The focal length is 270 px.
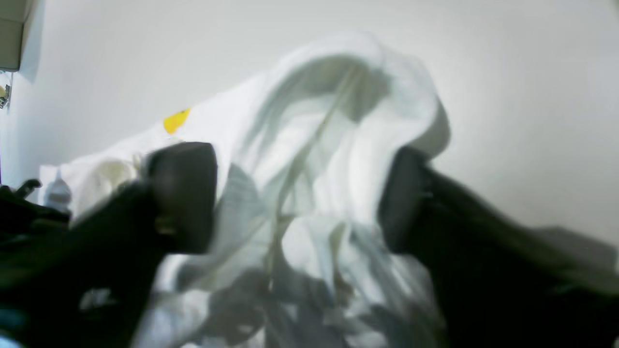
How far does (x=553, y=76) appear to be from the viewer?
0.272ft

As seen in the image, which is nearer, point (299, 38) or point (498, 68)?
point (498, 68)

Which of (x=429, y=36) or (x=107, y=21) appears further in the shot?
(x=107, y=21)

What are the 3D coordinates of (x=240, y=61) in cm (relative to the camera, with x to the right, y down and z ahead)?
(-4.1, -6.6, 15.6)

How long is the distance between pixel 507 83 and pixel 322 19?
0.083 metres

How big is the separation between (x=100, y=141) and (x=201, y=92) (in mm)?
159

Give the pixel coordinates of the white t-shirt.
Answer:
[338, 125]

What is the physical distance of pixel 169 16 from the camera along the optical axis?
0.638 ft

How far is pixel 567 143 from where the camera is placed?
0.267 ft

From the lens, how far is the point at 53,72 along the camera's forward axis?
331 millimetres

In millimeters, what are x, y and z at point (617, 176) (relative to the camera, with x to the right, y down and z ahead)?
(90, 1, 76)

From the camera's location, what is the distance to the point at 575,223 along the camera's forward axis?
81mm

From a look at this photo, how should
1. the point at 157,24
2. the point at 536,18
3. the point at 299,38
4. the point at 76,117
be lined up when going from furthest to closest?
the point at 76,117 → the point at 157,24 → the point at 299,38 → the point at 536,18

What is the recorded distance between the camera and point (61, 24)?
314 millimetres

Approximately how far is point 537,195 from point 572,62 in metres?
0.042

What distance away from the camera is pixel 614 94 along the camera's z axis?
0.248 feet

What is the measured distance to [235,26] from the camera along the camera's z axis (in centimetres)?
15.8
